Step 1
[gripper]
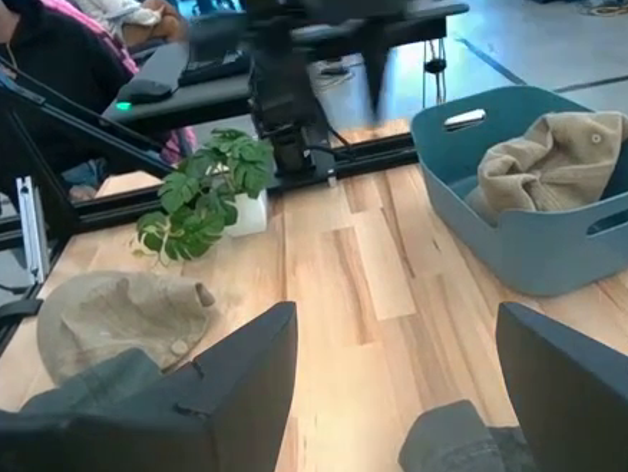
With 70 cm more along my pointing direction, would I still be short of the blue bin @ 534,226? no
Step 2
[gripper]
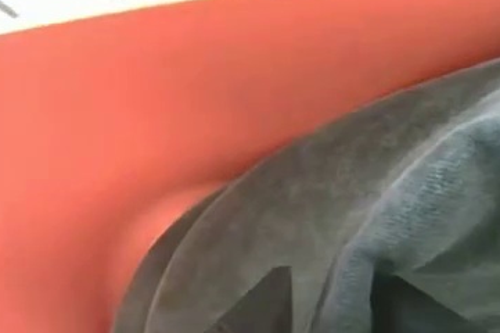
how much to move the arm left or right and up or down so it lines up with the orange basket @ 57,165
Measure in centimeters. Jog 8.1 cm to the left and 2.0 cm up.
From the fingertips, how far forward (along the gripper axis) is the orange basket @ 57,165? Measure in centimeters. 3.7 cm or so.
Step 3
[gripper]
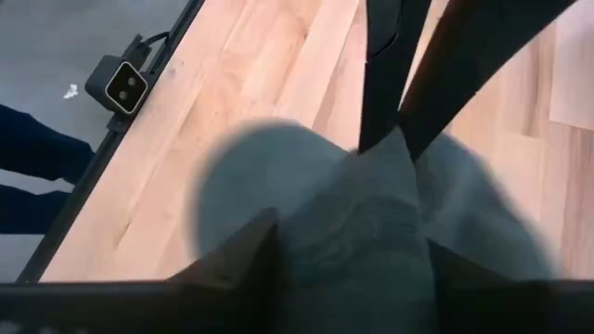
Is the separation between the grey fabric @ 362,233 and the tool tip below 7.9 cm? yes
